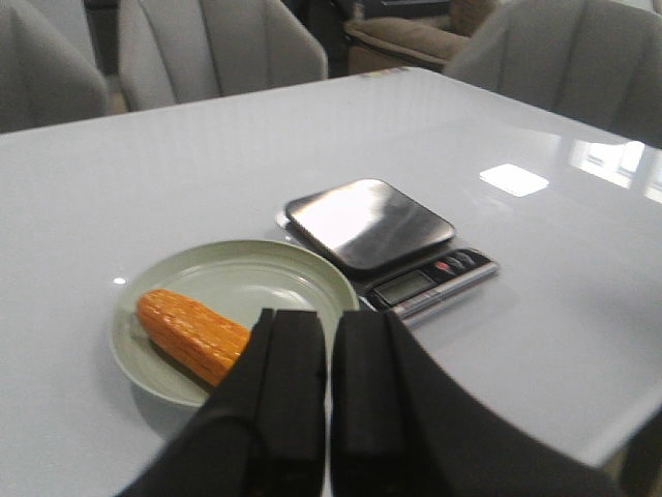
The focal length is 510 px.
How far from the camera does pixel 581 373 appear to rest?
0.410 metres

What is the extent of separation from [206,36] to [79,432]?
3.406ft

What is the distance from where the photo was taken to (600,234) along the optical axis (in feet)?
1.934

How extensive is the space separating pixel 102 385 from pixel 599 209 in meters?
0.584

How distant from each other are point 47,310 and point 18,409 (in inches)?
4.26

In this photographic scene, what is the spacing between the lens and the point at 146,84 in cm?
106.6

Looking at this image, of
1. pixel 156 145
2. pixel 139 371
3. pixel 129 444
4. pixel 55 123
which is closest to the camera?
pixel 129 444

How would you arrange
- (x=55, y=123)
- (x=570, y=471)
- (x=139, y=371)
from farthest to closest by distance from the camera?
(x=55, y=123) > (x=139, y=371) > (x=570, y=471)

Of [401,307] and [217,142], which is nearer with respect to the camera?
[401,307]

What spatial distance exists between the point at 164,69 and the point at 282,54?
0.278 metres

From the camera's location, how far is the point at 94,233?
1.843 ft

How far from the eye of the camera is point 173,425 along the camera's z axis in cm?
35.4

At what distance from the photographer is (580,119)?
3.656 feet

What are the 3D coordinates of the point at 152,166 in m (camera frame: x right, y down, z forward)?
(-0.250, -0.083, 0.710)

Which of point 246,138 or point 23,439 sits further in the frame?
point 246,138

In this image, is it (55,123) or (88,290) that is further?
(55,123)

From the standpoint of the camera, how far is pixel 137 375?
1.205ft

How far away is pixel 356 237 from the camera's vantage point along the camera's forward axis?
0.492 meters

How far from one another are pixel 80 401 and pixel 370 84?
0.850m

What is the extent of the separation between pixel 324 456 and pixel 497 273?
439 millimetres

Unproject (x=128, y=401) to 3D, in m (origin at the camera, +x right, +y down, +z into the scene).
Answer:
(-0.147, 0.127, 0.370)

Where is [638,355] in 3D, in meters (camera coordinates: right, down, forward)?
(0.257, 0.109, 0.429)

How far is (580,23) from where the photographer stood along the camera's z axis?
3.498 feet
